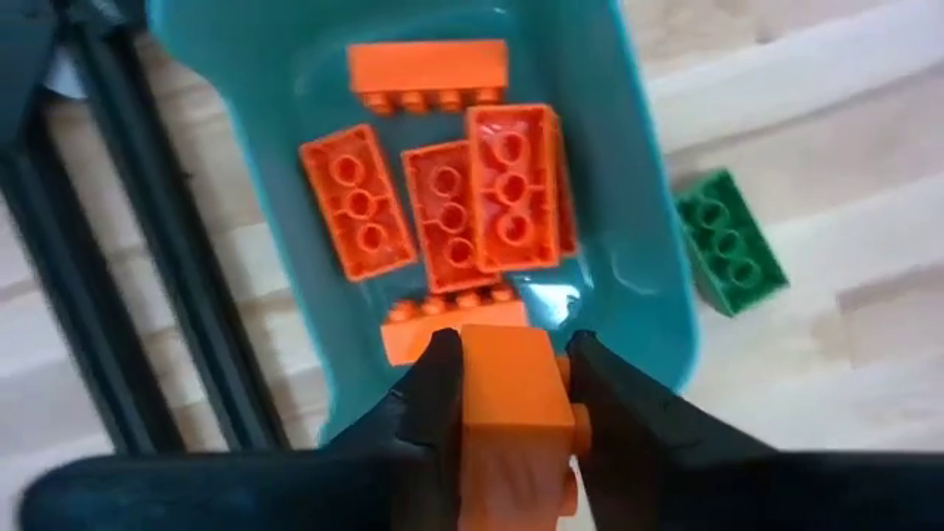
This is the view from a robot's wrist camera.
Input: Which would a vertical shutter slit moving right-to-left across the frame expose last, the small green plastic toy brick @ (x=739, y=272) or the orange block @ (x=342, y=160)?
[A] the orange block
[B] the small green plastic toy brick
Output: A
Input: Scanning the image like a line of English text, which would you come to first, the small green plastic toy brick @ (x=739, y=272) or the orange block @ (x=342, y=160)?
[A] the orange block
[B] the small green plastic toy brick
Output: A
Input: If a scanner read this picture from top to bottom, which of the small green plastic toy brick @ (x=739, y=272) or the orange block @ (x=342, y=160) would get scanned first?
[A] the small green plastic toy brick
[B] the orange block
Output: B
